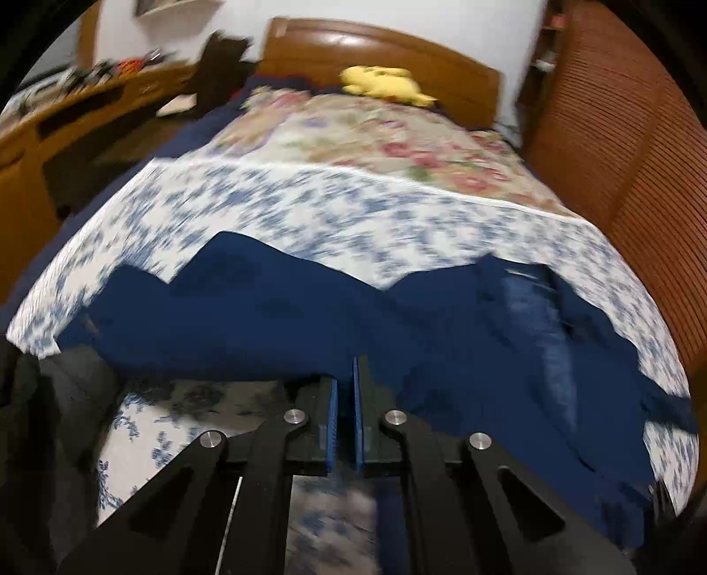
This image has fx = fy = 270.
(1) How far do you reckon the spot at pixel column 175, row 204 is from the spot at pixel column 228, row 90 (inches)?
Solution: 35.0 inches
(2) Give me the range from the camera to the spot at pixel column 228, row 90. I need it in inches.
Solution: 31.2 inches
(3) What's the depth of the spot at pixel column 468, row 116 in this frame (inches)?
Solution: 46.8 inches
